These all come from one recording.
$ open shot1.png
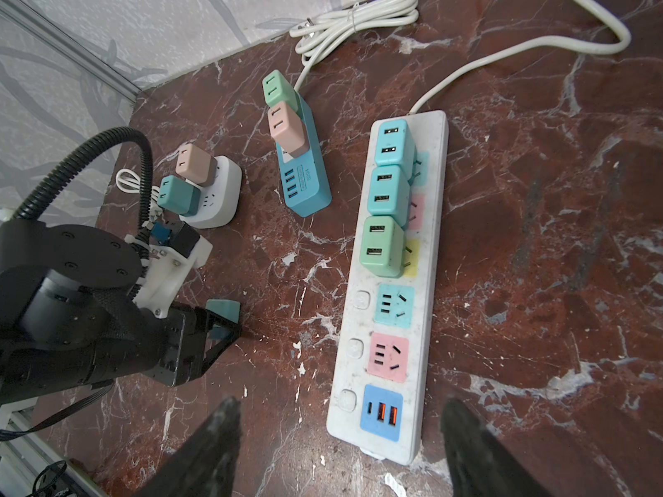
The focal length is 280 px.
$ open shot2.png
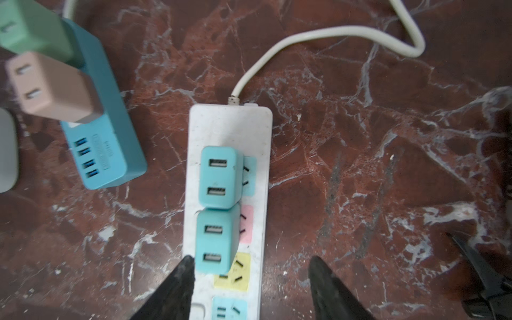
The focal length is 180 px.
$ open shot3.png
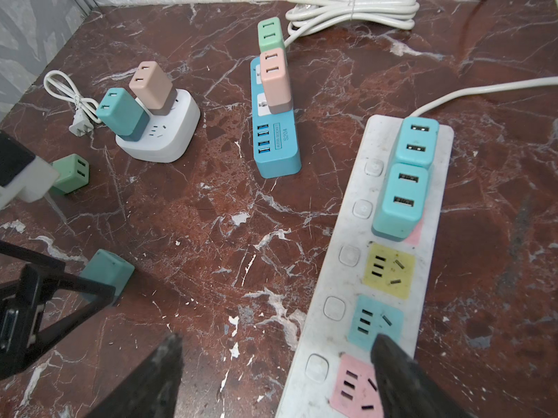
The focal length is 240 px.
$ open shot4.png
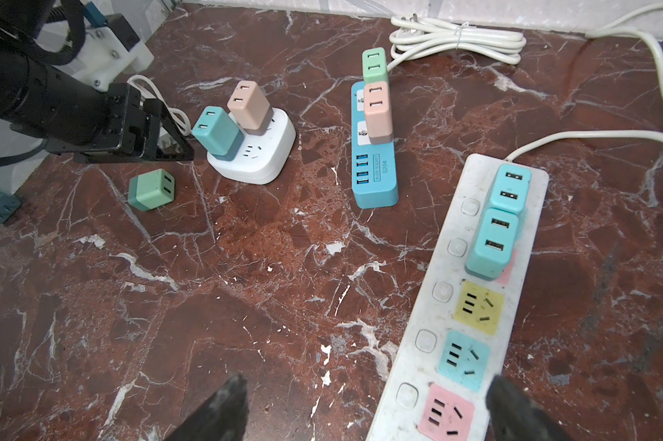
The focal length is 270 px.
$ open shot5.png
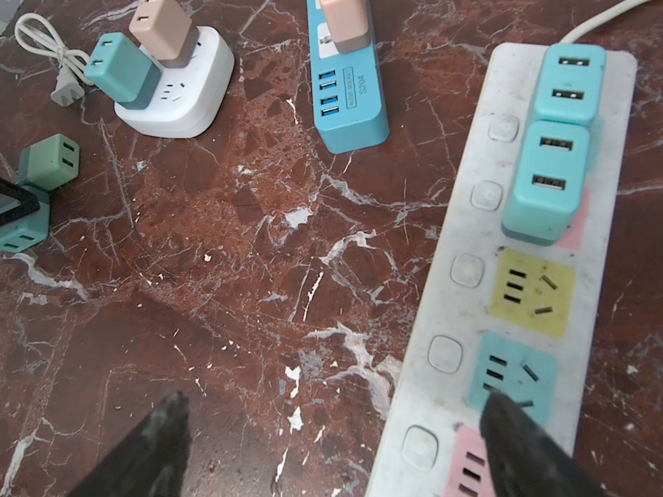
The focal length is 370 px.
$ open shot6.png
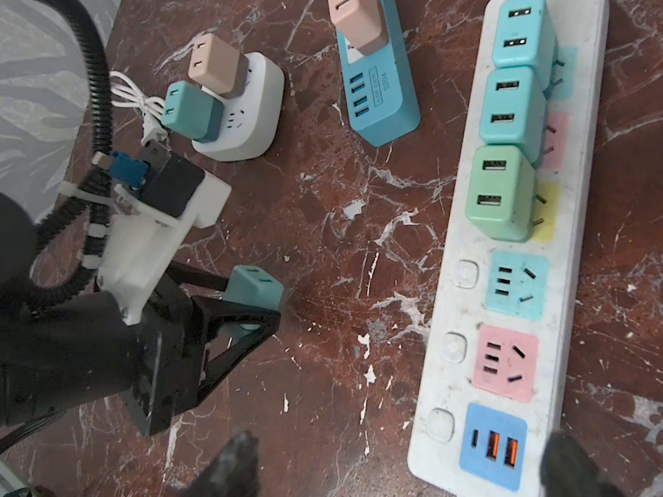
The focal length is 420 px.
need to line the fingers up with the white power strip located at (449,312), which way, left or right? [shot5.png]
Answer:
right
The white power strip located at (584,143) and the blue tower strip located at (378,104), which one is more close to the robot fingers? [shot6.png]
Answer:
white power strip
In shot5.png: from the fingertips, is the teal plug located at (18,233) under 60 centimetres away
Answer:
yes
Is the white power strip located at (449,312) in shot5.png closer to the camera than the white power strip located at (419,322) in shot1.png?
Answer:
yes
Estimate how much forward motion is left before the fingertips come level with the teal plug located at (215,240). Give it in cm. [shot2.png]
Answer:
2.7
